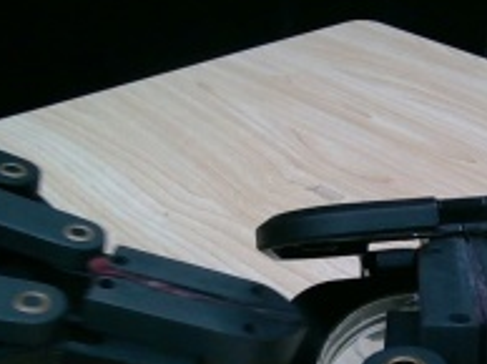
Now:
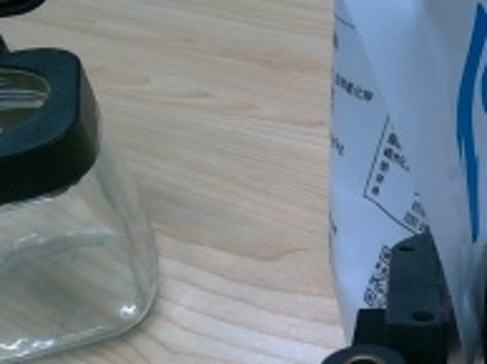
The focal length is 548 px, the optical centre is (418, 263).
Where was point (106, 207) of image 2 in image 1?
out of view
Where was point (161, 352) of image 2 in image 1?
out of view
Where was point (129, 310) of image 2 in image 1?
out of view
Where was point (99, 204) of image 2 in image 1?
out of view
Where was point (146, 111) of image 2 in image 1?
hidden
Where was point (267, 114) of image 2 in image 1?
out of view
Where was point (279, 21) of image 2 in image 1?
out of view
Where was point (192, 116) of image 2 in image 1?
out of view
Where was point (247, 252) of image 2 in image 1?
out of view
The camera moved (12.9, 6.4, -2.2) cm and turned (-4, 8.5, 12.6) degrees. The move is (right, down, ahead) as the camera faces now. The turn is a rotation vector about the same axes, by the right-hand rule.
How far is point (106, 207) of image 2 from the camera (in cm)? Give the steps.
Same point in image 1: out of view, so can't triangulate
Depth by eye ≈ 17.6 cm
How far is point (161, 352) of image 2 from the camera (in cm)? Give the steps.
Same point in image 1: out of view, so can't triangulate
Depth by eye ≈ 19.6 cm
